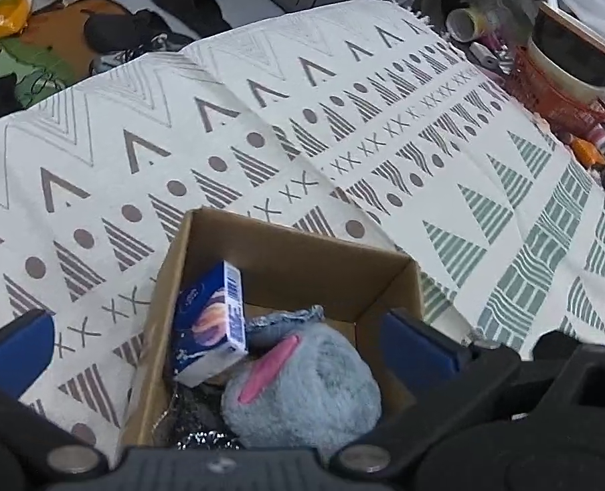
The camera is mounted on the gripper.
the surface at (x=174, y=80) further from lens than the surface at (x=98, y=328)
Yes
the surface at (x=450, y=30) further from lens than the surface at (x=193, y=115)
Yes
the surface at (x=486, y=49) further from lens than the surface at (x=286, y=207)
Yes
Give me the depth of the surface at (x=195, y=162). [centimetres]
Approximately 41.8 centimeters
